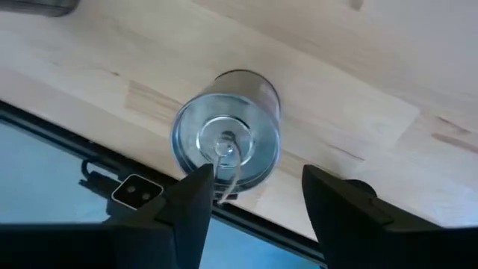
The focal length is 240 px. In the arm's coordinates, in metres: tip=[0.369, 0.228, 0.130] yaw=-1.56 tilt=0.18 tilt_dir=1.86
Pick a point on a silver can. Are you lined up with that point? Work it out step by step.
Silver can: at (226, 146)
Where the gripper would land: (268, 128)
Error right in the image ≈ -0.027 m
Error up in the image ≈ -0.014 m
Image right, in the arm's axes = (cos(yaw), sin(yaw)) = (cos(-1.56), sin(-1.56)) = (0.011, -1.000)
Image up, in the arm's axes = (-sin(yaw), cos(yaw)) = (1.000, 0.011)
Move = error right × image right + error up × image up = -0.027 × (0.011, -1.000) + (-0.014) × (1.000, 0.011) = (-0.014, 0.027) m
Target = tip + move = (0.369, 0.228) + (-0.014, 0.027) = (0.355, 0.255) m
Length of the move = √((-0.014)² + 0.027²) = 0.030 m
Lined up (within 0.02 m)? 0.030 ≥ 0.02, so no
